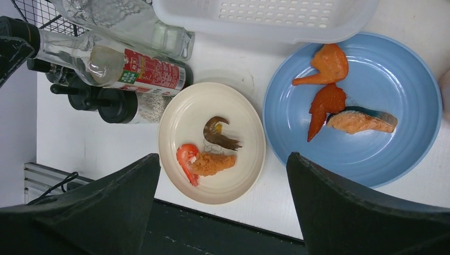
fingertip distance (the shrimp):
26.6 cm
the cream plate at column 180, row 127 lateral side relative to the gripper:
Left
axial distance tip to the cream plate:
18.4 cm
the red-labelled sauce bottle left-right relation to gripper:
Left
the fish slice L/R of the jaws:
Right
